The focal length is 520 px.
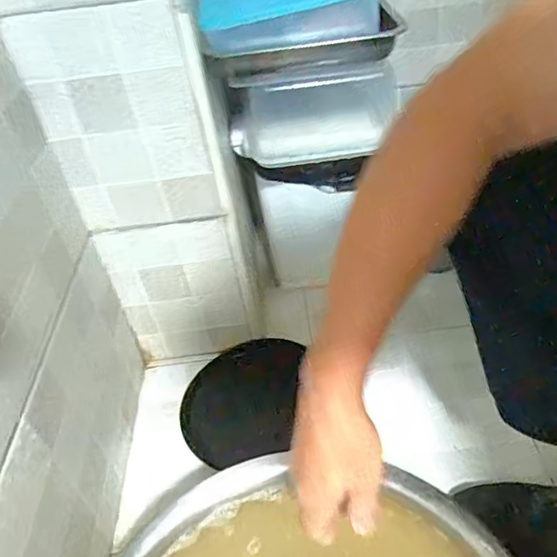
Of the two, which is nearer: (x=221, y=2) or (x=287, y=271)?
(x=221, y=2)

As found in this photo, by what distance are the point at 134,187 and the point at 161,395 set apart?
0.387 metres

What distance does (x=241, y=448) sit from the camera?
2.553 feet

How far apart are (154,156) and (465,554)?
0.590m

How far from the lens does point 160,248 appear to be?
794 millimetres

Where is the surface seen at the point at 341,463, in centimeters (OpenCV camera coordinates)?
(4.9, 14.2, 41.4)

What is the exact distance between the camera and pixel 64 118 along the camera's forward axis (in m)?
0.637

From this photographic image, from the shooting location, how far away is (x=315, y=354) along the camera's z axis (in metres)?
0.417

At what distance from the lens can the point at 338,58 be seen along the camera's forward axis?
640 mm

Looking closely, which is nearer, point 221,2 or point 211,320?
point 221,2

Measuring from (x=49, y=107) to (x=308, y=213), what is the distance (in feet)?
1.641

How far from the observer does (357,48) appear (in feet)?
2.068

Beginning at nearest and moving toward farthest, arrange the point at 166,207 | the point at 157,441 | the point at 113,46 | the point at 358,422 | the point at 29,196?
1. the point at 358,422
2. the point at 113,46
3. the point at 29,196
4. the point at 166,207
5. the point at 157,441

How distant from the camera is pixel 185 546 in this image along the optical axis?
1.955 ft

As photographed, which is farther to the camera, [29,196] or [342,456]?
[29,196]

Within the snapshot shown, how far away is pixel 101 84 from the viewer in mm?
616

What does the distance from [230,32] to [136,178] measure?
0.764 ft

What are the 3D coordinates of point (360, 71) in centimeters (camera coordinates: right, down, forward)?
(11.0, -27.7, 66.8)

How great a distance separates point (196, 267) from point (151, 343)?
0.165 m

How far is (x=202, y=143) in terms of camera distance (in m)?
0.688

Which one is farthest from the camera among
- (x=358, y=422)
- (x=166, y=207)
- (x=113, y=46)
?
(x=166, y=207)

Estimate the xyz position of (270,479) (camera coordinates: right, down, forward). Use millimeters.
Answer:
(-8, 232, 630)

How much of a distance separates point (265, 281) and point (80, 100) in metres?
0.509
